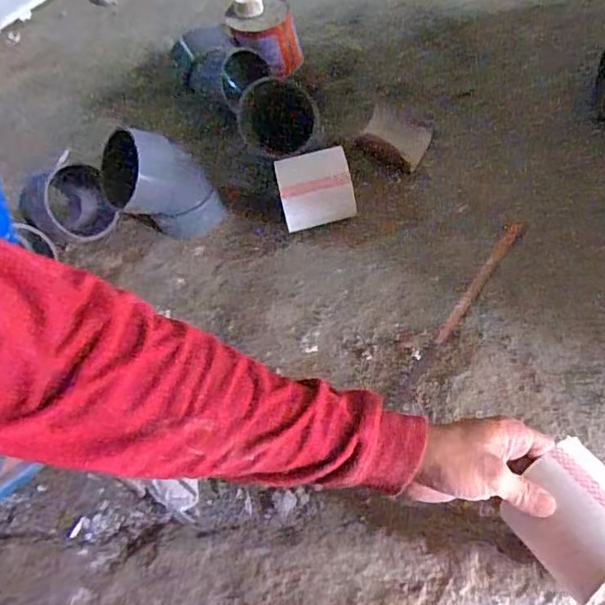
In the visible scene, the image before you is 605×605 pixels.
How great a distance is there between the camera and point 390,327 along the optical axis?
1.984ft

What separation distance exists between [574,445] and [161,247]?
0.556 metres

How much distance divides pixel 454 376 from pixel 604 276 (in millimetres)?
225

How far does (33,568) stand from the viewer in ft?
1.750

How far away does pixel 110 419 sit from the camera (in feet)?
1.121

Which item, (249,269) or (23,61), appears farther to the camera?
(23,61)

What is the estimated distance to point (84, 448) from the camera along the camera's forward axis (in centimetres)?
34.5

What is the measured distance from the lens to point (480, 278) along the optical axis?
0.612m

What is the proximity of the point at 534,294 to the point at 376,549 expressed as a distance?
1.077ft

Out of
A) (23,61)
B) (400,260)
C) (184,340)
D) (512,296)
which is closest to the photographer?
(184,340)

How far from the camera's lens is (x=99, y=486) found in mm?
589

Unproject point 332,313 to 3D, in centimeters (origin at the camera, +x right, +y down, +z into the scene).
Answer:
(4.1, 1.2, 63.3)

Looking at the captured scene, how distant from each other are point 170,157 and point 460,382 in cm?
44.6

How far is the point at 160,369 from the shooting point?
351 mm

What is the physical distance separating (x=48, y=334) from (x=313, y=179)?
37.9 cm

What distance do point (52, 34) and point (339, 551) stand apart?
3.666ft

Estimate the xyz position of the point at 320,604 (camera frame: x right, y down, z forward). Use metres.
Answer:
(0.019, 0.247, 0.451)

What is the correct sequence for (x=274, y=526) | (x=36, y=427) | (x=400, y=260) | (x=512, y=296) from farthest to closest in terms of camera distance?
1. (x=400, y=260)
2. (x=512, y=296)
3. (x=274, y=526)
4. (x=36, y=427)

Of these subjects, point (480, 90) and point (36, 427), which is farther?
point (480, 90)

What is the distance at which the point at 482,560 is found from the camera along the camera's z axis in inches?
17.01

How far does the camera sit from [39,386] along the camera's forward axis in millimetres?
325

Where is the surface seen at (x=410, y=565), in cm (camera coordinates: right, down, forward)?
(9.4, 22.0, 44.6)

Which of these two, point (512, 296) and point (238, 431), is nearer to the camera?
point (238, 431)
